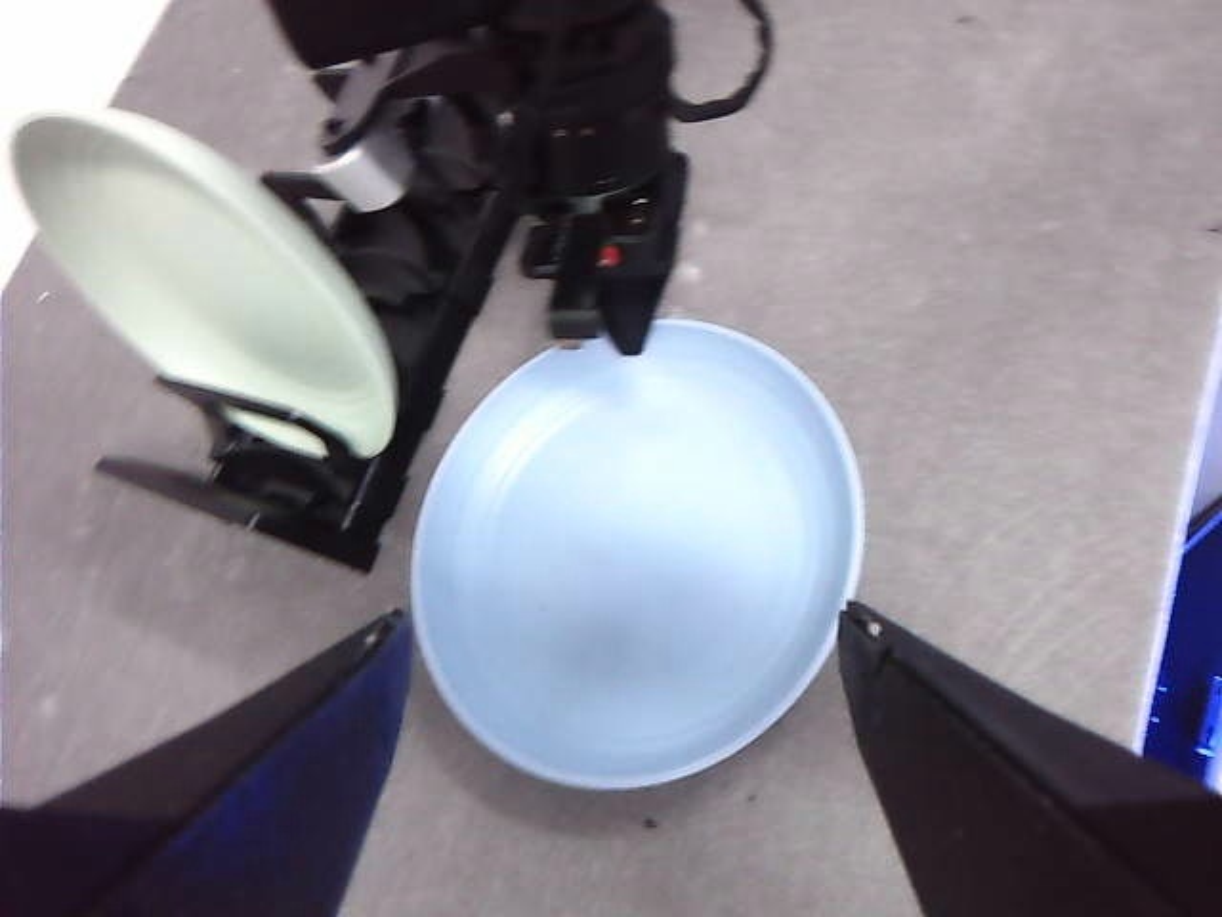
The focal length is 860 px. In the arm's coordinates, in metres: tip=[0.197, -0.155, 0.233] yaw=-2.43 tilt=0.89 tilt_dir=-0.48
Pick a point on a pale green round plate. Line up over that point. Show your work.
Pale green round plate: pixel (212, 277)
Going straight down, the gripper lands at: (885, 773)
Offset right in the picture ≈ -0.268 m
Offset up in the picture ≈ 0.228 m
Picture right, in the arm's axes = (cos(yaw), sin(yaw)) = (cos(-2.43), sin(-2.43)) = (-0.757, -0.653)
Picture up, in the arm's axes = (-sin(yaw), cos(yaw)) = (0.653, -0.757)
Move = offset right × picture right + offset up × picture up = -0.268 × (-0.757, -0.653) + 0.228 × (0.653, -0.757) = (0.352, 0.002) m
Target = tip + move = (0.197, -0.155) + (0.352, 0.002) = (0.549, -0.153) m
Distance to move = √(0.352² + 0.002²) = 0.352 m
Already lined up (within 0.02 m)? 0.352 ≥ 0.02, so no
